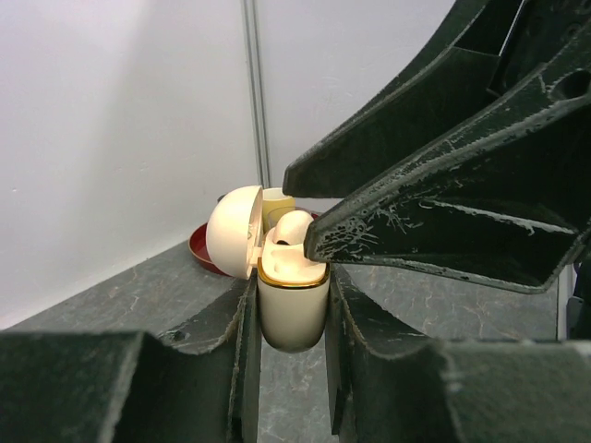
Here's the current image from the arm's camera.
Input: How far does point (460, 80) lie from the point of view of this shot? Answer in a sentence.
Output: The distance between the lens and point (460, 80) is 131 mm.
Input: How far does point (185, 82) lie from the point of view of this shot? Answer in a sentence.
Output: The distance between the lens and point (185, 82) is 787 mm.
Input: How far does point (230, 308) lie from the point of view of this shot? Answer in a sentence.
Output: The distance between the lens and point (230, 308) is 95 mm.
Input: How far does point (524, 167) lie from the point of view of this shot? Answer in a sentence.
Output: The distance between the lens and point (524, 167) is 103 mm.
